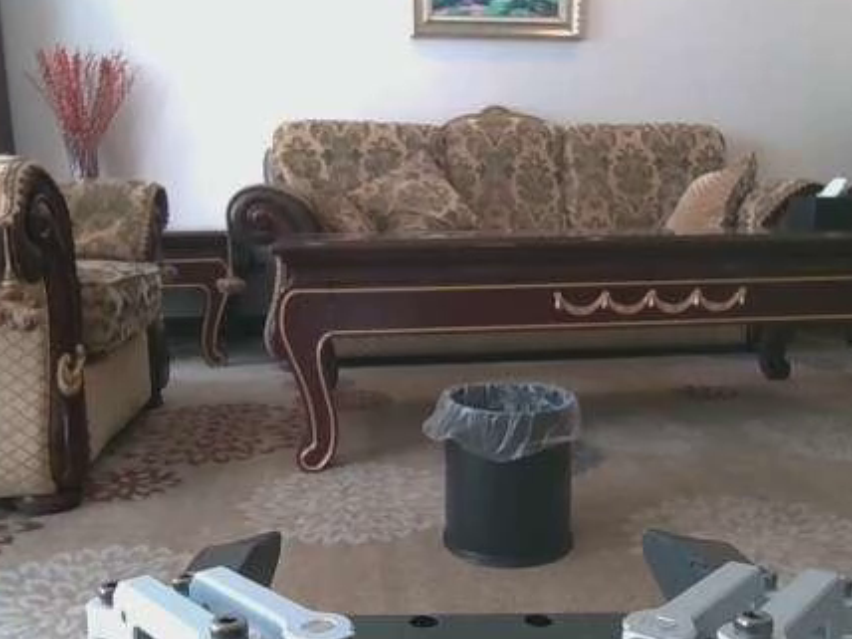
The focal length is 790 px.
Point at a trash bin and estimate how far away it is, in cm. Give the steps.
Pixel: (506, 434)
Edge pixels: (446, 474), (570, 474)
Apparent span = 570 - 446 = 124 px
Real span ~ 20.0 cm
Depth = focal length * real span / apparent span = 790 * 20.0 / 124 = 127.4 cm
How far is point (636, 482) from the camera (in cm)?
165.1
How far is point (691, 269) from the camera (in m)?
1.765
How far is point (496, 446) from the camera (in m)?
1.201
